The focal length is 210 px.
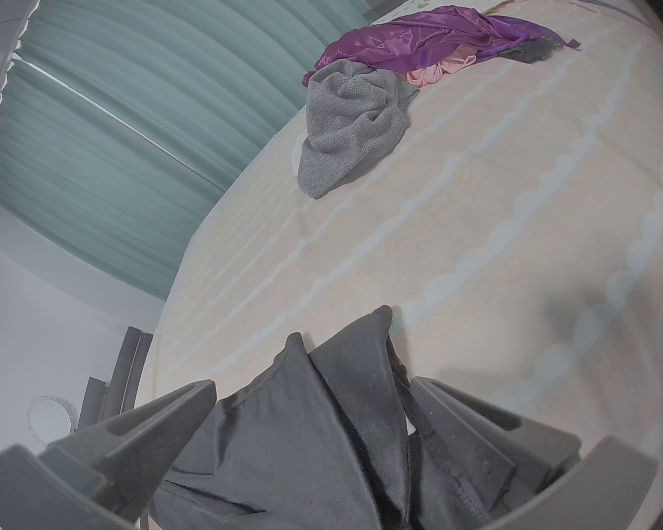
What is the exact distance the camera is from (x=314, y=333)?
186 mm

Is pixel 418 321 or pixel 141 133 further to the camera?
pixel 141 133

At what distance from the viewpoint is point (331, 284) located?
203mm

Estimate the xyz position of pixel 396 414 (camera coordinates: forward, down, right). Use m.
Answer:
(0.104, 0.084, 0.039)

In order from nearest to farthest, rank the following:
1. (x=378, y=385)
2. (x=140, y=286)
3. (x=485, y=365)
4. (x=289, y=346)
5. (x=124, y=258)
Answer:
(x=485, y=365)
(x=378, y=385)
(x=289, y=346)
(x=124, y=258)
(x=140, y=286)

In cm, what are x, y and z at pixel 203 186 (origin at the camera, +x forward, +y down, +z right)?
(139.1, -60.4, -94.7)

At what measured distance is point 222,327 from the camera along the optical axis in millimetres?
308

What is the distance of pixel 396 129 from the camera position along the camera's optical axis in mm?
238

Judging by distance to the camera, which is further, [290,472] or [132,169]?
[132,169]

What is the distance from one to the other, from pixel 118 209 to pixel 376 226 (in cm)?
213.2

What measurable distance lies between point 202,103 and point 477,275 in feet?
5.364

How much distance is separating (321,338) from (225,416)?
0.143 meters

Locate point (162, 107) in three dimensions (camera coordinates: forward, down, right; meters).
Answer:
(0.932, -1.042, -1.049)

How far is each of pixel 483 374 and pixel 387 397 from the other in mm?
56

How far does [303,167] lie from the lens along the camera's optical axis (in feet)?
1.017

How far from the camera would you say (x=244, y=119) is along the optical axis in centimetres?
118.0

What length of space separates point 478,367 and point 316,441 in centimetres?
11.6

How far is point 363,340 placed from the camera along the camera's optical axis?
140 mm

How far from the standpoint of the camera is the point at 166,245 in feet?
5.330

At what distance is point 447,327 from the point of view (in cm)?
12.1

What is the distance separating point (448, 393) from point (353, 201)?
213mm

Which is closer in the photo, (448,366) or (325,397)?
(448,366)

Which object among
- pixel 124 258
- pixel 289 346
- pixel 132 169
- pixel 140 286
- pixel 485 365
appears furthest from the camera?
pixel 140 286
